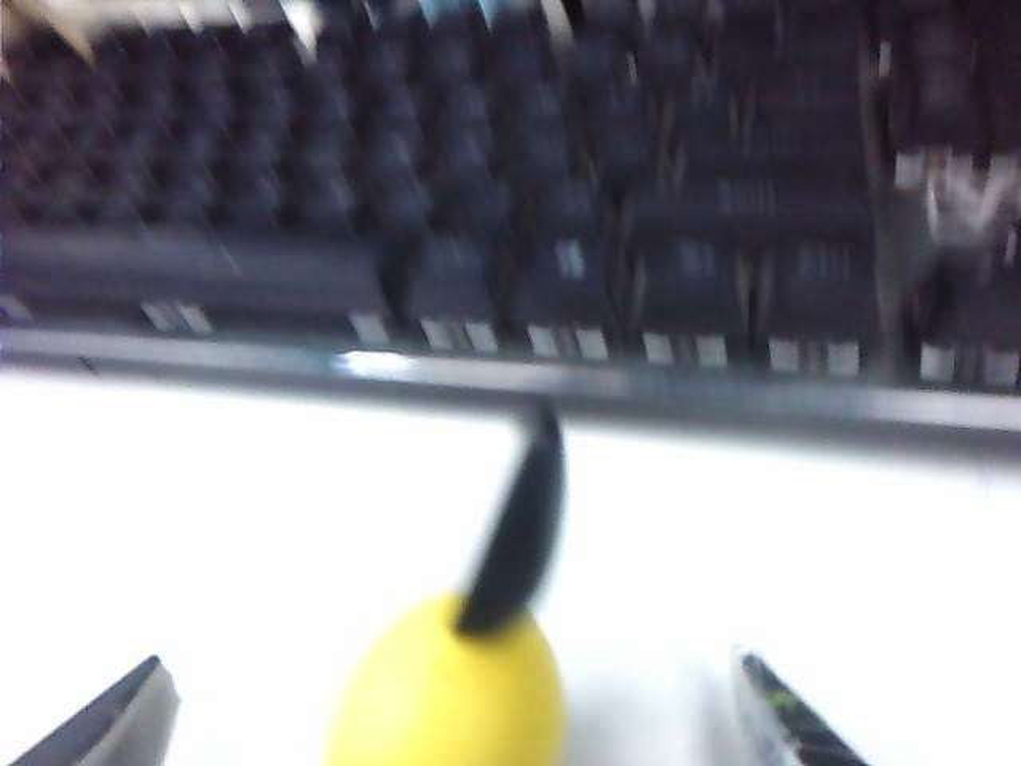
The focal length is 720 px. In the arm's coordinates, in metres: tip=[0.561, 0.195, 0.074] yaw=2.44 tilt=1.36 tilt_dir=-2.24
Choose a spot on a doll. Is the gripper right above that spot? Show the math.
Doll: at (450, 687)
Where the gripper would land: (451, 663)
Gap right in the image ≈ 0.003 m
Gap up in the image ≈ -0.010 m
Image right, in the arm's axes = (cos(yaw), sin(yaw)) = (cos(2.44), sin(2.44)) = (-0.764, 0.645)
Image up, in the arm's axes = (-sin(yaw), cos(yaw)) = (-0.645, -0.764)
Move = gap right × image right + gap up × image up = 0.003 × (-0.764, 0.645) + (-0.010) × (-0.645, -0.764) = (0.004, 0.010) m
New position = tip + move = (0.561, 0.195) + (0.004, 0.010) = (0.565, 0.205) m
Length of the move = √(0.004² + 0.010²) = 0.011 m
Lined up (within 0.02 m)? 0.011 < 0.02, so yes
